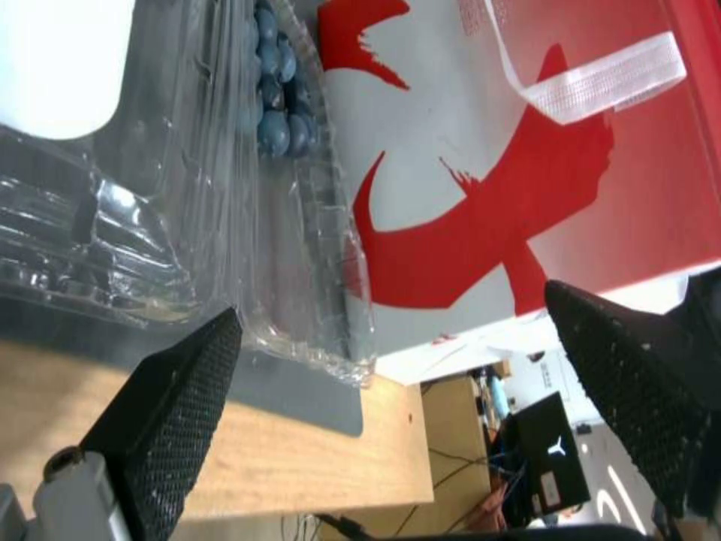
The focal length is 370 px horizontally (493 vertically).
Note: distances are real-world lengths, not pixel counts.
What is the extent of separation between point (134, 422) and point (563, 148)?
0.284 metres

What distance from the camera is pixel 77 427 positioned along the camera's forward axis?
106 mm

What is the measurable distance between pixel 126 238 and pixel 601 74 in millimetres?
262

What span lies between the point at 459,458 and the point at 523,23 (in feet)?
4.515

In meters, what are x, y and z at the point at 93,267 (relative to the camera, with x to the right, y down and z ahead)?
(-0.088, -0.001, 0.118)

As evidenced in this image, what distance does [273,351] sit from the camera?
203mm

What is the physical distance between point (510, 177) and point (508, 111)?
39 mm

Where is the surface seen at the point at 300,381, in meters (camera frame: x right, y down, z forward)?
(-0.038, 0.051, 0.225)

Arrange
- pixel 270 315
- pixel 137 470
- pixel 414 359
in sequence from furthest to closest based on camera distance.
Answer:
pixel 414 359
pixel 270 315
pixel 137 470

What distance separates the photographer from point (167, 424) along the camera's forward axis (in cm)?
8.0

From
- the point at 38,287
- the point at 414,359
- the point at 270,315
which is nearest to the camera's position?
the point at 38,287

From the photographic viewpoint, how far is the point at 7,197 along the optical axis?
0.099m

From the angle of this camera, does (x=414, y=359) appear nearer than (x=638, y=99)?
No

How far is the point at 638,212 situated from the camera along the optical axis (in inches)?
9.56

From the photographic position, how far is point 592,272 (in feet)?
0.821

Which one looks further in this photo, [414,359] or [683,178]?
[414,359]

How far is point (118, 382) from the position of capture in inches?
4.71

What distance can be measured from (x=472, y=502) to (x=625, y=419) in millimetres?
1479

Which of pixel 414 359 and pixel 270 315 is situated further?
pixel 414 359

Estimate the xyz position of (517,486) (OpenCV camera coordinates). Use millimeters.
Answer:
(614, 634, 1417)

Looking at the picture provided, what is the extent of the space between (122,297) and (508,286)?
9.39 inches

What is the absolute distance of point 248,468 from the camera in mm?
171

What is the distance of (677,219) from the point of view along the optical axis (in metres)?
0.235
